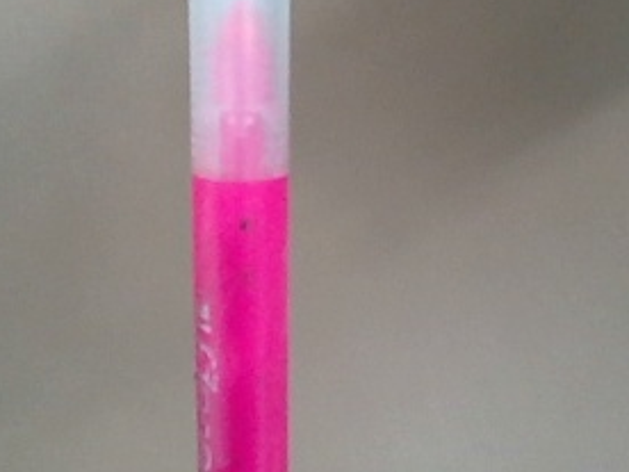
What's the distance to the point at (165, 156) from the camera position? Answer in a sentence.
The camera sees the point at (165, 156) at a depth of 0.274 m.

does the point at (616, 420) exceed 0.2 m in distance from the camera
yes

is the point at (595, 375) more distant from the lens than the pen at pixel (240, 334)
yes

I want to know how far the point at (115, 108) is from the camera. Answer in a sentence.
The camera is separated from the point at (115, 108) by 0.264 m.

